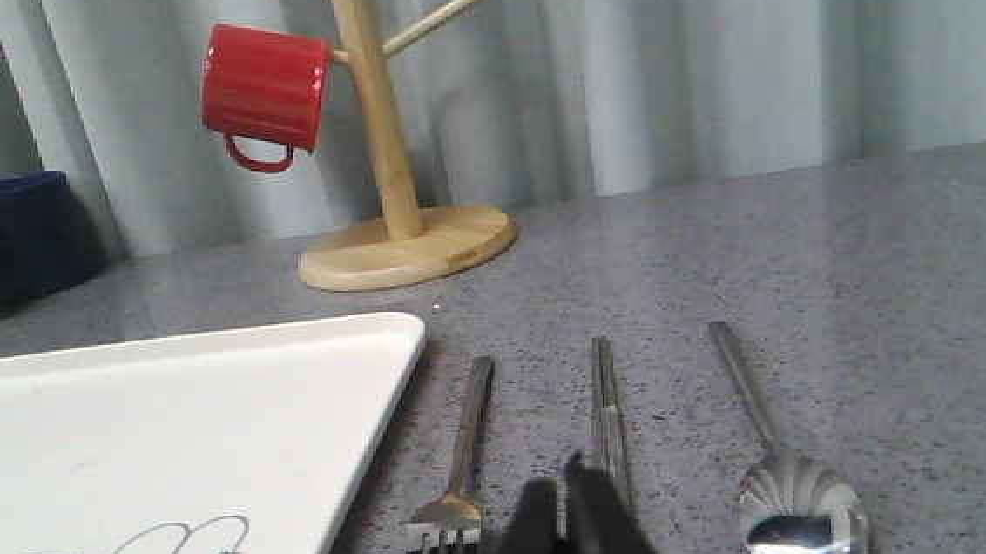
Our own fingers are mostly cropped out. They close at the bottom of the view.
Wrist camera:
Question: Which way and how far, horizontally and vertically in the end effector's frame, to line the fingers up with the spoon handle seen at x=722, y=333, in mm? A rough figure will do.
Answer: right: 74 millimetres and down: 82 millimetres

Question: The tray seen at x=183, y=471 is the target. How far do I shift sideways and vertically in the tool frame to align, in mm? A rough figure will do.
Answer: left: 155 millimetres and down: 118 millimetres

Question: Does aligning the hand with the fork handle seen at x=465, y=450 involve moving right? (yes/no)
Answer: no

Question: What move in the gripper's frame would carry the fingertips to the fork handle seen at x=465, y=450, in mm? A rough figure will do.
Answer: left: 38 millimetres, down: 100 millimetres and forward: 195 millimetres

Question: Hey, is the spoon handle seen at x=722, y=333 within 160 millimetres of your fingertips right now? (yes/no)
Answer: no

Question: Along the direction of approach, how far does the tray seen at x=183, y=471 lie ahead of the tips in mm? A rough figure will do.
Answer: 208 millimetres

